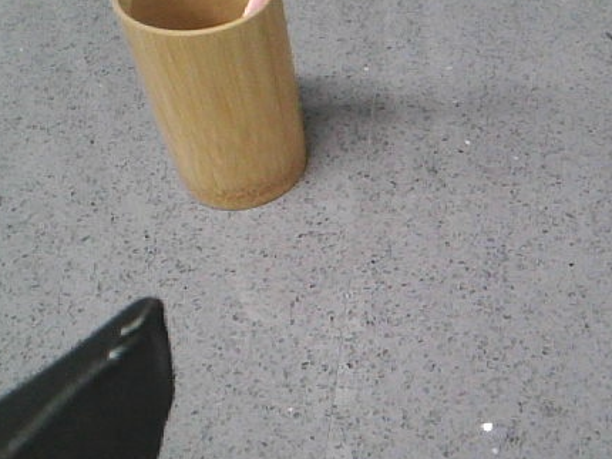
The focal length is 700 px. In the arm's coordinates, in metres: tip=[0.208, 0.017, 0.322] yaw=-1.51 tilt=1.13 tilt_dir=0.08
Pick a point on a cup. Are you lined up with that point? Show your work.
Cup: pixel (214, 66)
Where the gripper would land if it went straight down: below the picture
Offset right in the picture ~ -0.091 m
Offset up in the picture ~ 0.197 m
Picture right, in the arm's axes = (cos(yaw), sin(yaw)) = (cos(-1.51), sin(-1.51)) = (0.061, -0.998)
Picture up, in the arm's axes = (-sin(yaw), cos(yaw)) = (0.998, 0.061)
Move = offset right * picture right + offset up * picture up = -0.091 * (0.061, -0.998) + 0.197 * (0.998, 0.061) = (0.191, 0.103) m
Target = tip + move = (0.208, 0.017) + (0.191, 0.103) = (0.399, 0.120) m
Length of the move = sqrt(0.191**2 + 0.103**2) = 0.217 m
Lined up (within 0.02 m)? 0.217 >= 0.02, so no
